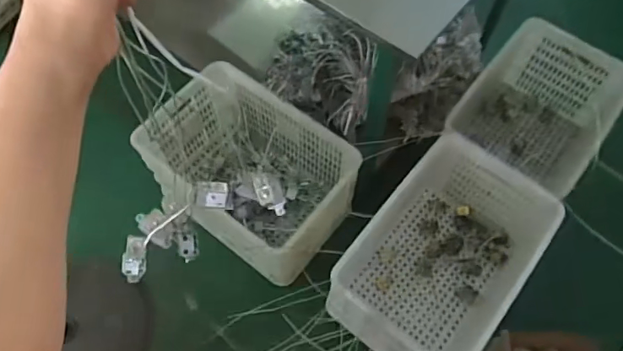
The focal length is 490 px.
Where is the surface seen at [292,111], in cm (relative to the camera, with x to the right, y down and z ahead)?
(-5.0, -16.6, 128.1)

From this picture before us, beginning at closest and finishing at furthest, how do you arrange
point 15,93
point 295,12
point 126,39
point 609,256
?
point 15,93
point 126,39
point 609,256
point 295,12

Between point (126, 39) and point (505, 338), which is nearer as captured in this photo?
point (126, 39)

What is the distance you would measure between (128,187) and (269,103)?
43.2cm

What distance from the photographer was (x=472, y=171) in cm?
131.7

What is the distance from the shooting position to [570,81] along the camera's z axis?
1.420 meters

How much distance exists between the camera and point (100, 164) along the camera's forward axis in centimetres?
125.2

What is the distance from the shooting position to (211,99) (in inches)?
56.29

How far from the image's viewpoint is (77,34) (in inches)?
10.30

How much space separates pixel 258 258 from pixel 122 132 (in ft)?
1.610

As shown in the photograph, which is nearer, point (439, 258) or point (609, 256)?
point (609, 256)

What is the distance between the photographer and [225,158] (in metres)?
1.479

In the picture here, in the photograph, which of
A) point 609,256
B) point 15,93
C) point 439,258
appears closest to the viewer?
point 15,93

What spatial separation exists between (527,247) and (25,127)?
1.231m

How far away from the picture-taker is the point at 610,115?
122.7 centimetres

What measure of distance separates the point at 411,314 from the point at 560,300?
0.390 meters

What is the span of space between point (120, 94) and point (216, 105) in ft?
1.095

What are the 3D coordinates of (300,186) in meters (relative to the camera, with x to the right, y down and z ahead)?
(-0.033, 0.033, 1.426)

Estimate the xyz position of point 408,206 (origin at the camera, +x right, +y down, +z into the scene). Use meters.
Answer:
(0.280, 0.089, 1.421)

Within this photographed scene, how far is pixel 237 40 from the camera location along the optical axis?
1.887 meters

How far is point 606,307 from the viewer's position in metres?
1.247

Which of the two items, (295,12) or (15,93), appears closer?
(15,93)

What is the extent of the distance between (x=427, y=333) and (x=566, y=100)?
0.784 m
